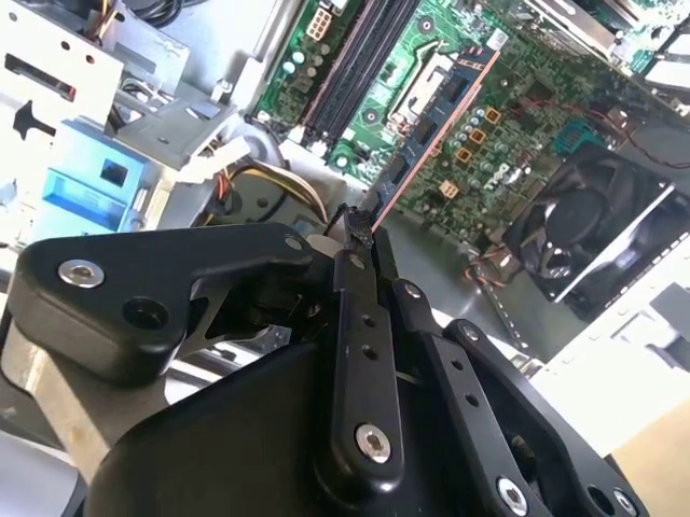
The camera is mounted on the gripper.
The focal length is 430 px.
Query: Measure the spot at pixel (229, 404) to the spot at pixel (568, 39), straight line. I need it in mm. Tell me briefly.
Result: That's roughly 292 mm.
Query: The spot at pixel (26, 361) nearer to the lens than the spot at pixel (568, 39)?
Result: yes
Query: Could you estimate how far the spot at pixel (234, 486) is from the camera (mm)? Tell me briefly.
Result: It's about 56 mm away.
Query: Judging from the image, how far is the spot at pixel (216, 251) from the spot at pixel (26, 361) (mm)? Tell me briefly.
Result: Estimated: 39 mm.
